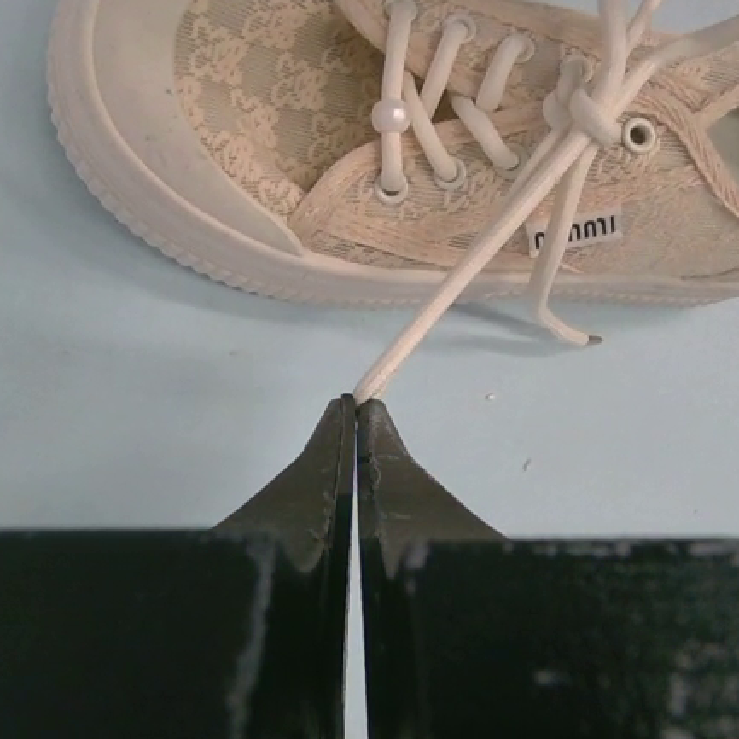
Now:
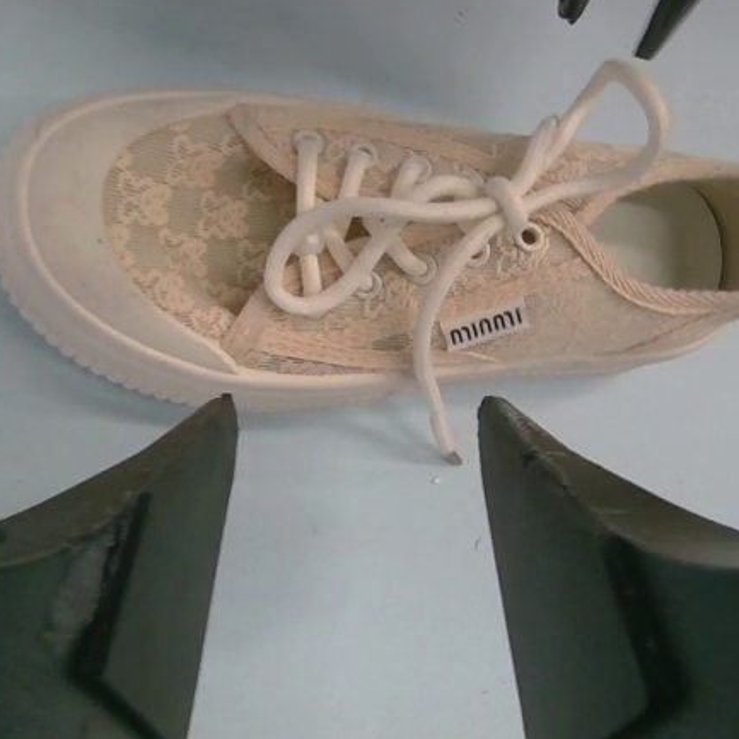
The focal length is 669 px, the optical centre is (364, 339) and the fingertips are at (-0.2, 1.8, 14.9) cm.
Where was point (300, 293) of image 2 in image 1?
[378, 175]
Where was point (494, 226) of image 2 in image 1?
[602, 119]
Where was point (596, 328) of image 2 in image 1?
[693, 245]
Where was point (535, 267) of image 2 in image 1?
[640, 171]
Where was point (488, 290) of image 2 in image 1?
[584, 193]
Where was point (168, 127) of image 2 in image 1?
out of view
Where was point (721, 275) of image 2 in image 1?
out of view
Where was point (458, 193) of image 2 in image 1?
[563, 79]
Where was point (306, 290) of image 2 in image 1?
[384, 172]
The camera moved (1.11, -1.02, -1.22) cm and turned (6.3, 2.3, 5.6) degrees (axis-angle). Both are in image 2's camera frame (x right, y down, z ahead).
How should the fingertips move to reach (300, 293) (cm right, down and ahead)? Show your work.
In image 1: (378, 175)
Lens distortion: small
With the camera's turn undone = (378, 175) rotated by (-6.3, -2.3, -5.6) degrees = (339, 252)
Parallax in y = 252 - 293 = -41 px
Pixels from centre = 252 - 339 = -87 px
Depth = (focal length * move down - pixels from centre * move ahead) / parallax = (669 * (-1.02) - (-87) * (-1.22)) / (-41) = (-682.38 - 106.14) / (-41) = -788.52 / (-41) = 19.2 cm
Right of the camera = (x - centre x) * depth / focal length = (300 - 364) * 19.2 / 669 = -1.8 cm
Down from the camera = (y - centre y) * depth / focal length = (293 - 339) * 19.2 / 669 = -1.3 cm
Offset = (right, down, depth) - fingertips = (-1.8, -1.3, 19.2) - (-0.2, 1.8, 14.9) = (-1.6, -3.1, 4.3) cm
Would the fingertips close on that exact spot? no
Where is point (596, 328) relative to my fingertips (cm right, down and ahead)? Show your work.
In image 1: (693, 245)
Lens distortion: small
With the camera's turn undone = (693, 245) rotated by (-6.3, -2.3, -5.6) degrees = (650, 291)
Parallax in x = 650 - 596 = 54 px
Pixels from centre = 650 - 364 = 286 px
Depth = (focal length * move right - pixels from centre * move ahead) / parallax = (669 * 1.11 - 286 * (-1.22)) / 54 = (742.59 - (-348.92)) / 54 = 1091.51 / 54 = 20.2 cm
Right of the camera = (x - centre x) * depth / focal length = (596 - 364) * 20.2 / 669 = 7.0 cm
Down from the camera = (y - centre y) * depth / focal length = (328 - 339) * 20.2 / 669 = -0.3 cm
Offset = (right, down, depth) - fingertips = (7.0, -0.3, 20.2) - (-0.2, 1.8, 14.9) = (7.2, -2.1, 5.3) cm
Would the fingertips close on that exact spot? no
